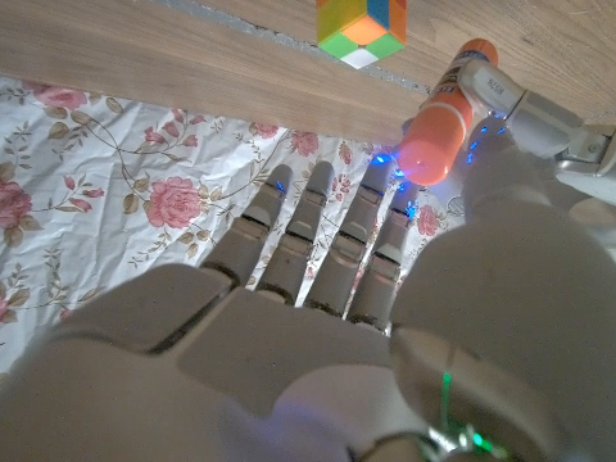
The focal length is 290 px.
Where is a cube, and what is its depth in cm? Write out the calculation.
Pixel: (361, 25)
Endpoints: (317, 34), (404, 34)
Apparent span = 404 - 317 = 87 px
Physical span ≈ 6.4 cm
Depth = focal length × physical span / apparent span = 290 × 6.4 / 87 = 21.3 cm
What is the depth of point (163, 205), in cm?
46.1
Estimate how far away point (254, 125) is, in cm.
53.3
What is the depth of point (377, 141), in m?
0.666
